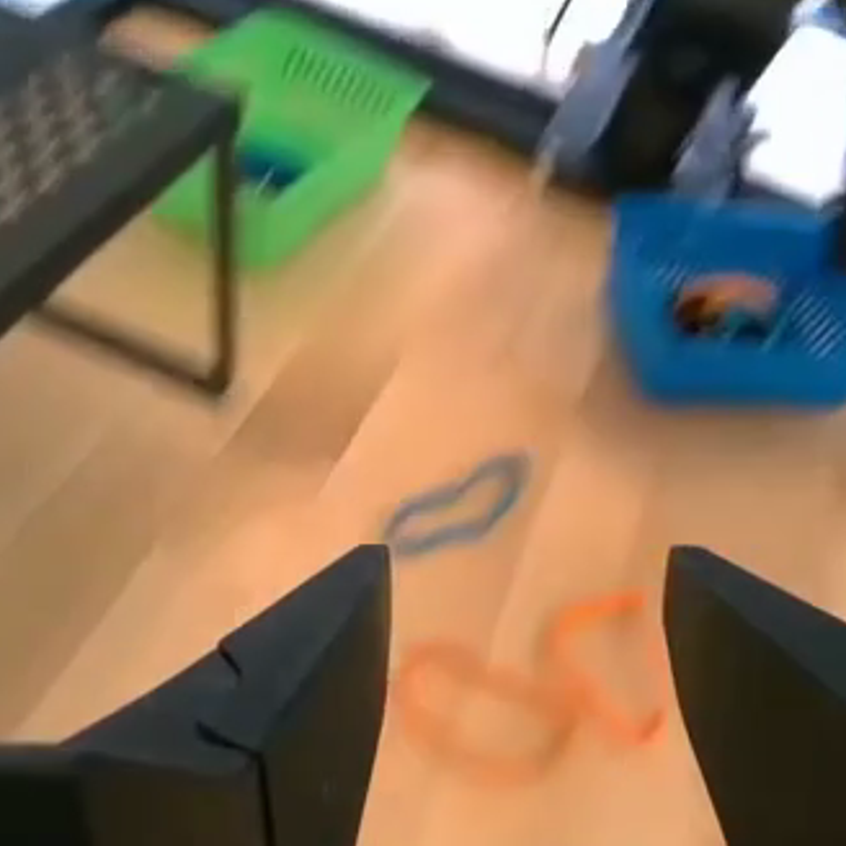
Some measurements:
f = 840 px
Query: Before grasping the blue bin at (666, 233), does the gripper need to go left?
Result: No
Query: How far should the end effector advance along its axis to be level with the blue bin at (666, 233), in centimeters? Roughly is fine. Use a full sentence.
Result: The approach-axis offset between the TCP and the blue bin at (666, 233) is 39 centimeters.
